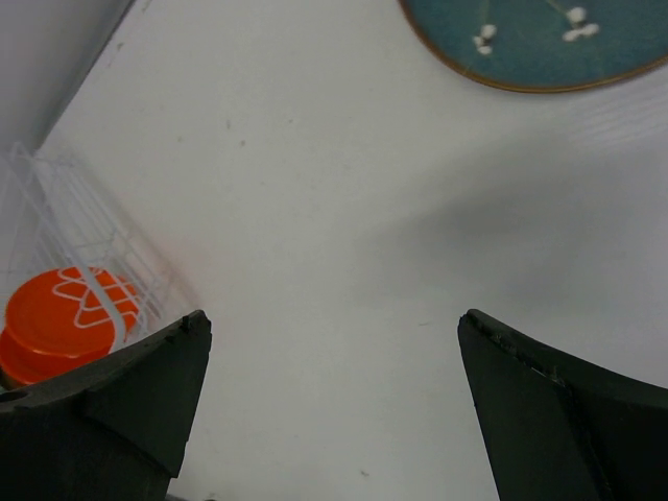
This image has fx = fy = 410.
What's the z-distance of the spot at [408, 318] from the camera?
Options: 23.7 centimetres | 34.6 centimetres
34.6 centimetres
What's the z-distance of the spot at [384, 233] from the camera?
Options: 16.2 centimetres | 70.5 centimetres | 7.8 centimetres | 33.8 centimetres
33.8 centimetres
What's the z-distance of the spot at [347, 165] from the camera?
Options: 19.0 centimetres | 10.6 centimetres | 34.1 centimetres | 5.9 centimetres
34.1 centimetres
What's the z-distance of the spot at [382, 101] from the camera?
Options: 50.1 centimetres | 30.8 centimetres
30.8 centimetres
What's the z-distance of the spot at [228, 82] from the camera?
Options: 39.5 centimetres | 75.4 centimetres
39.5 centimetres
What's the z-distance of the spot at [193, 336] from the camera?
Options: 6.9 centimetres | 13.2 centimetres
13.2 centimetres
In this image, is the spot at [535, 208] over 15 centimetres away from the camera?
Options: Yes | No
Yes
